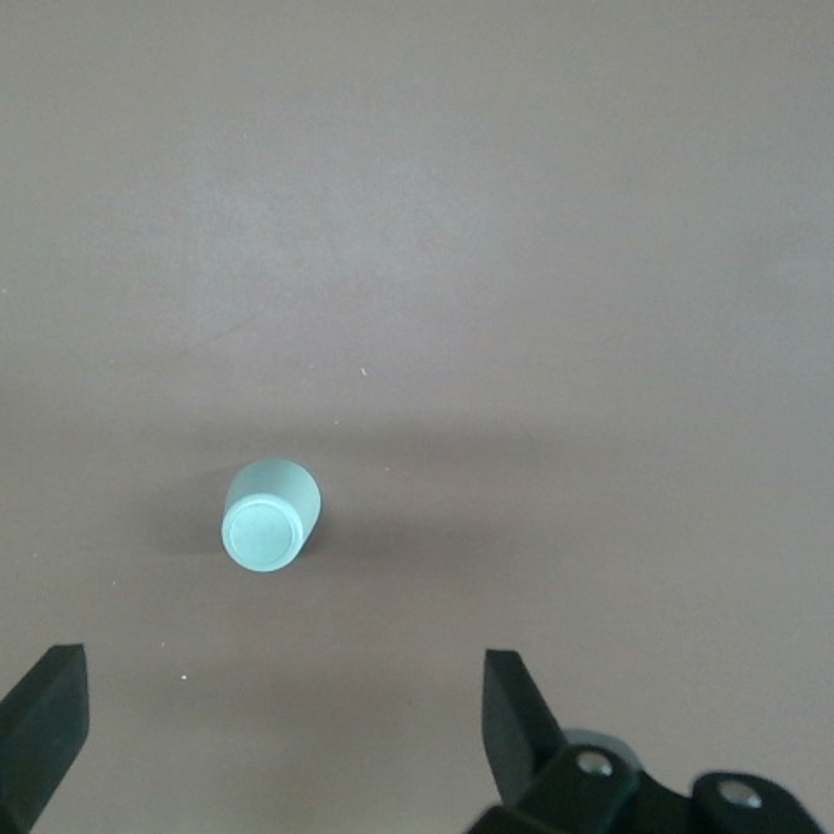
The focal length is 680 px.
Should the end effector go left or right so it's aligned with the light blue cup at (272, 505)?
left
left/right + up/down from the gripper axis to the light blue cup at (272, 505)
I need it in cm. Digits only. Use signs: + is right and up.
-3.0, -3.3
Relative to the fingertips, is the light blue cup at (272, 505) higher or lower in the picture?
higher
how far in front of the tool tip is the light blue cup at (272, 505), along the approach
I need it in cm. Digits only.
29.7
